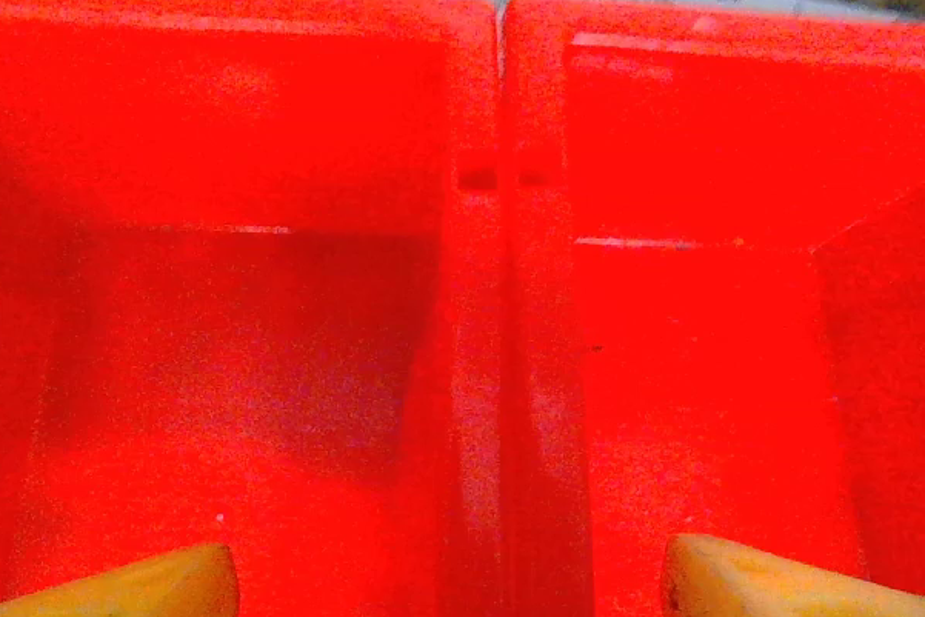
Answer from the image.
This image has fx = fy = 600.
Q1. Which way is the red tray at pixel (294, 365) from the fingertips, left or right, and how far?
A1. 41 millimetres left

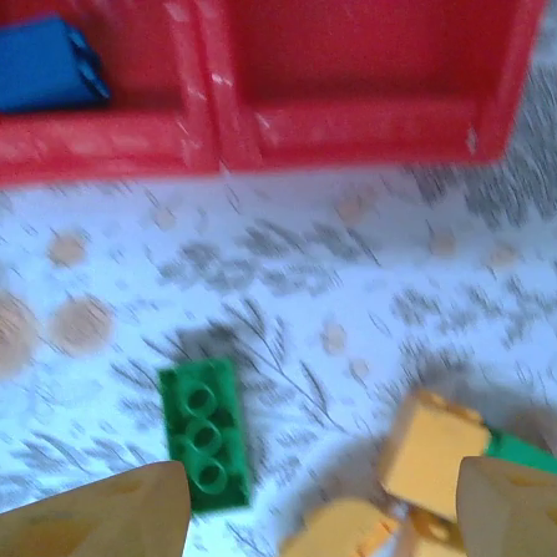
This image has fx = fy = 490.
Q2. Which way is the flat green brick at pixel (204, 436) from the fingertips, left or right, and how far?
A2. 48 millimetres left

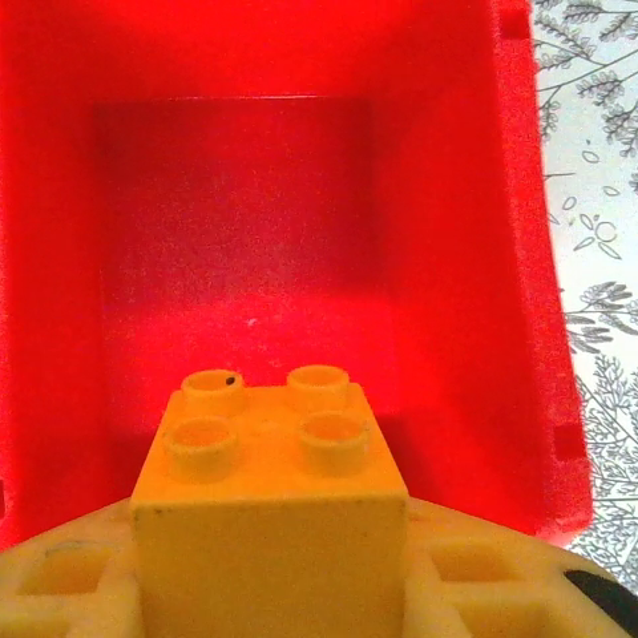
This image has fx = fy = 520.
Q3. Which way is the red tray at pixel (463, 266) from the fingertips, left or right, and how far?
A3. 48 millimetres right

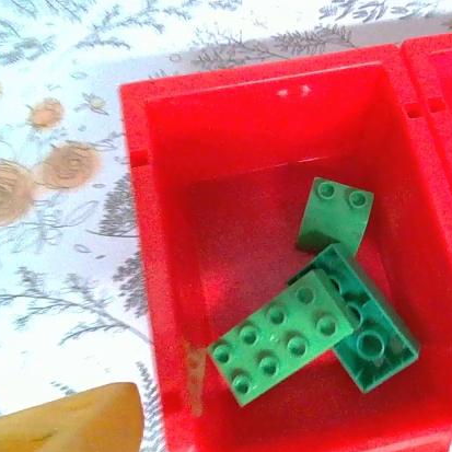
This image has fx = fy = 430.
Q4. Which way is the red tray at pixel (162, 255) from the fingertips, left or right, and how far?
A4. 48 millimetres left

